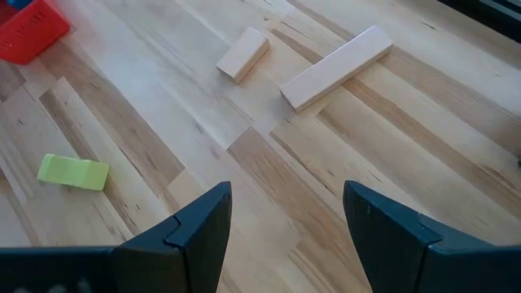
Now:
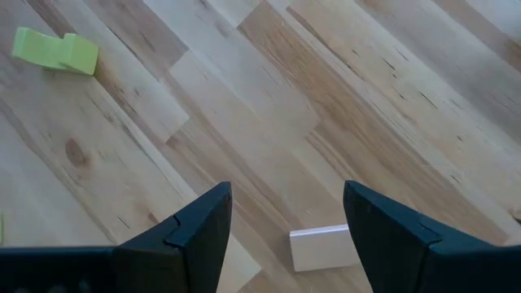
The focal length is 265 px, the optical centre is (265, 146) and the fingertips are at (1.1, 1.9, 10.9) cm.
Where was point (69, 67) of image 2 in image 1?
[82, 185]
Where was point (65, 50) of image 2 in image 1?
[80, 175]
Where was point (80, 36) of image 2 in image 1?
[95, 159]
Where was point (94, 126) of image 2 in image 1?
[98, 237]
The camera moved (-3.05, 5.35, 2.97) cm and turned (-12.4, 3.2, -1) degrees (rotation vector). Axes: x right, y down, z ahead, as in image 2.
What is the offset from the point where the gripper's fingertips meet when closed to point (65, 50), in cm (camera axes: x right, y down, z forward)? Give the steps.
Match in image 1: (80, 175)
Lens distortion: small
With the camera's turn undone = (80, 175) rotated by (12.4, -3.2, 1) degrees = (57, 114)
Disparity in y = 114 − 50 = 64 px
Pixels from centre = 114 − 146 = -32 px
Depth = (focal length × move down − pixels from centre × move ahead) / disparity = (265 × 5.35 − (-32) × 2.97) / 64 = (1417.75 − (-95.04)) / 64 = 1512.79 / 64 = 23.6 cm
Right of the camera ≈ -18.0 cm
Down from the camera ≈ -8.6 cm
Offset = (right, down, depth) − fingertips = (-18.0, -8.6, 23.6) − (1.1, 1.9, 10.9) = (-19.1, -10.5, 12.7) cm
Would the fingertips close on that exact spot? no
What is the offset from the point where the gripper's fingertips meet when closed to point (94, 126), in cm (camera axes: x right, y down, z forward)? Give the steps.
Match in image 1: (98, 237)
Lens distortion: small
With the camera's turn undone = (98, 237) rotated by (12.4, -3.2, 1) degrees = (84, 176)
Disparity in y = 176 − 126 = 50 px
Pixels from centre = 176 − 146 = 30 px
Depth = (focal length × move down − pixels from centre × move ahead) / disparity = (265 × 5.35 − 30 × 2.97) / 50 = (1417.75 − 89.1) / 50 = 1328.65 / 50 = 26.6 cm
Right of the camera = (x − centre x) × depth / focal length = (94 − 265) × 26.6 / 265 = -17.2 cm
Down from the camera = (y − centre y) × depth / focal length = (126 − 146) × 26.6 / 265 = -2.0 cm
Offset = (right, down, depth) − fingertips = (-17.2, -2.0, 26.6) − (1.1, 1.9, 10.9) = (-18.3, -3.9, 15.7) cm
Would the fingertips close on that exact spot? no
